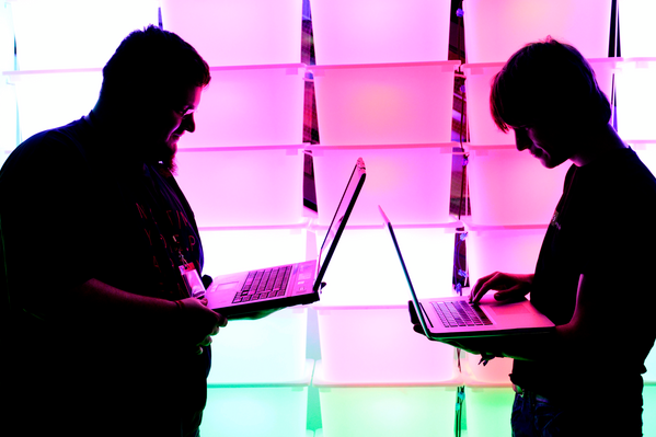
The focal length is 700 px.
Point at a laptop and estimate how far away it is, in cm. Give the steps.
Position in the image: (471, 314)
Edge pixels: (410, 290), (550, 330)
Apparent span = √((550 - 410)² + (330 - 290)²) = 146 px
Actual span ≈ 27.6 cm
Depth = focal length · actual span / apparent span = 700 · 27.6 / 146 = 132.3 cm
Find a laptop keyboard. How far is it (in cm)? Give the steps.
Position in the image: (264, 284)
Edge pixels: (232, 299), (292, 267)
Apparent span = √((292 - 232)² + (299 - 267)²) = 68 px
Actual span ≈ 14.1 cm
Depth = focal length · actual span / apparent span = 700 · 14.1 / 68 = 145.1 cm
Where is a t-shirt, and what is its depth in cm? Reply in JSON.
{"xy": [66, 250], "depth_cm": 113.0}
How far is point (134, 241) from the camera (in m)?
1.235
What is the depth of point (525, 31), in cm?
173.3
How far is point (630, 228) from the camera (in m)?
1.149
